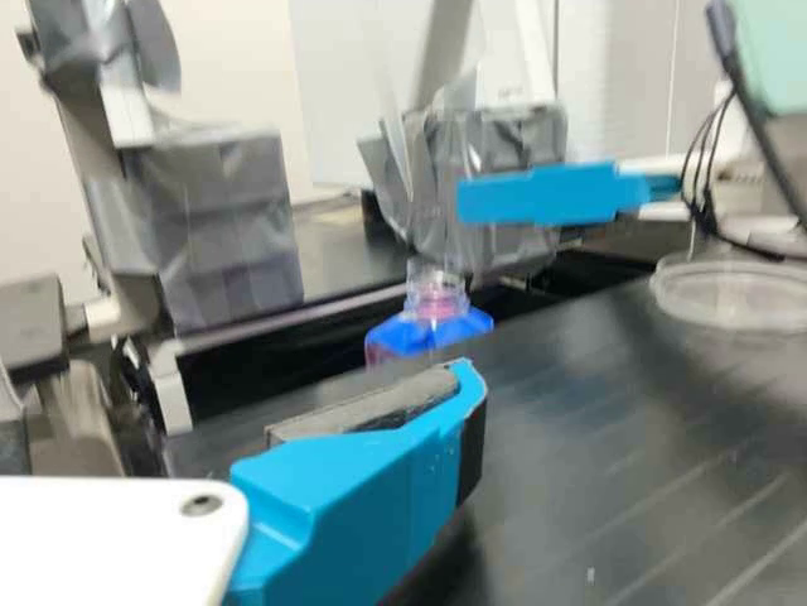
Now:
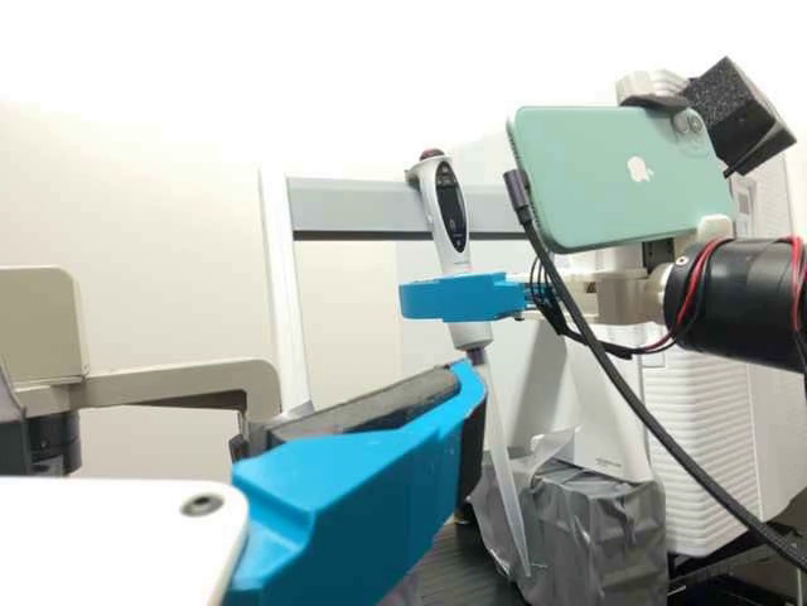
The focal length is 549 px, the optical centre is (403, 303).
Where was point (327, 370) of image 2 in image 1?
[218, 83]
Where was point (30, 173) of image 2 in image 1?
out of view
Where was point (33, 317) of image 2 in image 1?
out of view
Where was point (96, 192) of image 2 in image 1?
out of view
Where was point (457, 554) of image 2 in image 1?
[359, 237]
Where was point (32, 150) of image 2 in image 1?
out of view
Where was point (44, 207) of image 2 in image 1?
out of view
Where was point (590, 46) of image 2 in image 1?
out of view
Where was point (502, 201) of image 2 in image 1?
out of view
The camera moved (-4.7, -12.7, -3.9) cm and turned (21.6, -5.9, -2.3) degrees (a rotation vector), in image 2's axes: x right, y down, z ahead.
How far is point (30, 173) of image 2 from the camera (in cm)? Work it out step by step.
In image 1: out of view, so can't triangulate
Estimated depth ~ 89.0 cm
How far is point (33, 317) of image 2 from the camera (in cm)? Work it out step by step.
In image 1: out of view, so can't triangulate
Estimated depth ~ 32.1 cm
